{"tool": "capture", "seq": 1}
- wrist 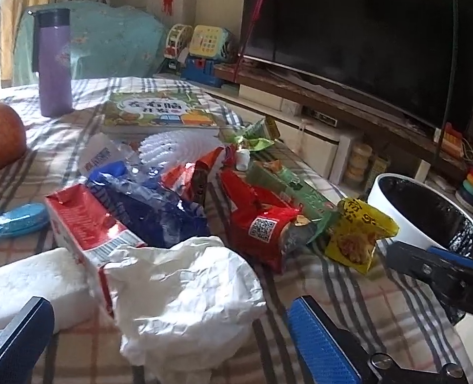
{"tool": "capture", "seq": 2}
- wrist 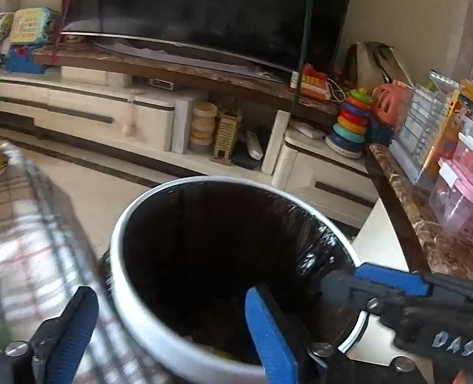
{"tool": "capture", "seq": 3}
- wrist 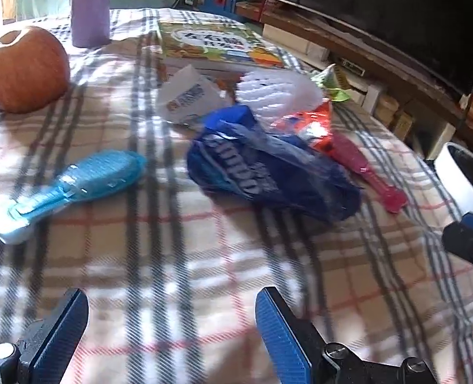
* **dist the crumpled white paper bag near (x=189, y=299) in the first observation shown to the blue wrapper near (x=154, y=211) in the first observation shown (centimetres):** 8
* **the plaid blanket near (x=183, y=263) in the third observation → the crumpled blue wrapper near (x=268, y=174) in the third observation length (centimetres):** 7
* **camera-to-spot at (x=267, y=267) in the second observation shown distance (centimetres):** 32
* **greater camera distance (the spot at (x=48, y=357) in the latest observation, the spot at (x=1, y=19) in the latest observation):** spot at (x=1, y=19) in the latest observation
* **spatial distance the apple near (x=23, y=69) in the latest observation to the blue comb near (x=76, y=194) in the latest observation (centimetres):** 15
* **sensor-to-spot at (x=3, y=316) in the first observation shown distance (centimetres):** 11
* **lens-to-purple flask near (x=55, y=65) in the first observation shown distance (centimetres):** 40
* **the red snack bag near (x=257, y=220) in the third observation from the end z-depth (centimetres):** 21
